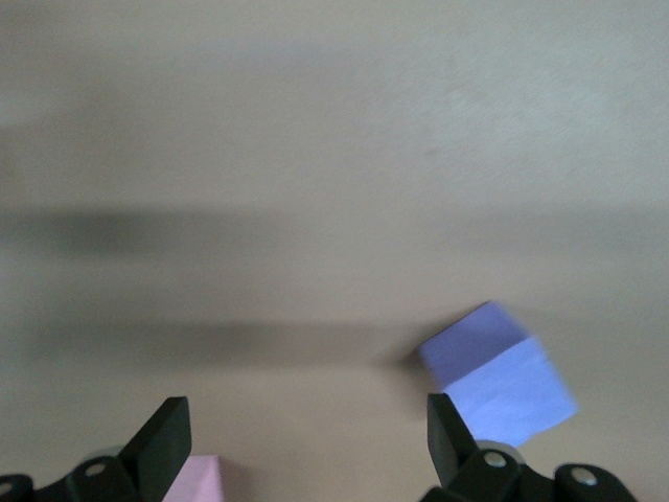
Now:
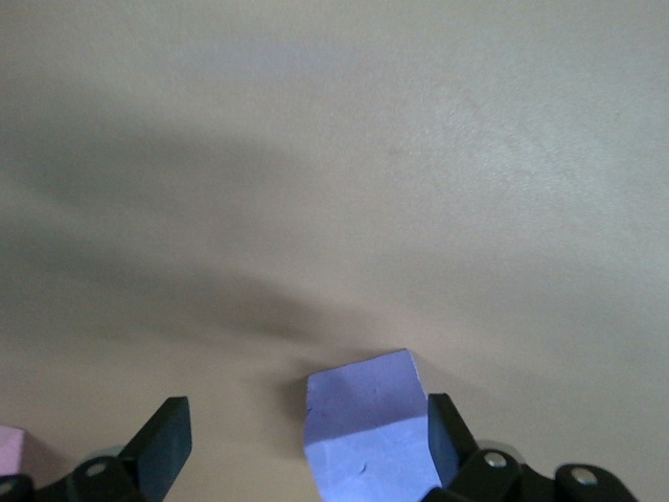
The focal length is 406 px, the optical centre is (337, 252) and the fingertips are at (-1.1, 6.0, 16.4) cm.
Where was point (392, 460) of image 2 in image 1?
[513, 381]
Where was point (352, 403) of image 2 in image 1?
[463, 351]
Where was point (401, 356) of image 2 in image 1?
[488, 306]
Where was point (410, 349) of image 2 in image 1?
[493, 299]
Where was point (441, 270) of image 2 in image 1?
[496, 229]
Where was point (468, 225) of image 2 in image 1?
[507, 187]
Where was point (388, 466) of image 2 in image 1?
[511, 387]
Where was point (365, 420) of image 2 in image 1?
[480, 358]
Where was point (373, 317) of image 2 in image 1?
[451, 284]
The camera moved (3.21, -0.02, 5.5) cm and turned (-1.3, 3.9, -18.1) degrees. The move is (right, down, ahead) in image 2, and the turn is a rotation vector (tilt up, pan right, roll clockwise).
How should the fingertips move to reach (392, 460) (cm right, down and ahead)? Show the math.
Match in image 1: (513, 381)
Lens distortion: small
Without the rotation = (513, 381) rotated by (1.3, -3.9, 18.1) degrees = (435, 411)
Disparity in y = 411 - 460 = -49 px
Pixels from centre = 411 - 252 = 159 px
Depth = (focal length * move down - pixels from centre * move ahead) / disparity = (406 * (-0.02) - 159 * 5.5) / (-49) = (-8.12 - 874.5) / (-49) = -882.62 / (-49) = 18.0 cm
Right of the camera = (x - centre x) * depth / focal length = (392 - 337) * 18.0 / 406 = 2.4 cm
Down from the camera = (y - centre y) * depth / focal length = (460 - 252) * 18.0 / 406 = 9.2 cm
Offset = (right, down, depth) - fingertips = (2.4, 9.2, 18.0) - (-1.1, 6.0, 16.4) = (3.5, 3.2, 1.6) cm
If I closed now, would that point be between the fingertips? no
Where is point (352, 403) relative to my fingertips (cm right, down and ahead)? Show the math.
Match in image 1: (463, 351)
Lens distortion: small
Without the rotation = (463, 351) rotated by (1.3, -3.9, 18.1) degrees = (399, 369)
Disparity in x = 399 - 352 = 47 px
Pixels from centre = 399 - 337 = 62 px
Depth = (focal length * move right - pixels from centre * move ahead) / disparity = (406 * 3.21 - 62 * 5.5) / 47 = (1303.26 - 341) / 47 = 962.26 / 47 = 20.5 cm
Right of the camera = (x - centre x) * depth / focal length = (352 - 337) * 20.5 / 406 = 0.8 cm
Down from the camera = (y - centre y) * depth / focal length = (403 - 252) * 20.5 / 406 = 7.6 cm
Offset = (right, down, depth) - fingertips = (0.8, 7.6, 20.5) - (-1.1, 6.0, 16.4) = (1.9, 1.6, 4.1) cm
If I closed now, would that point be between the fingertips? no
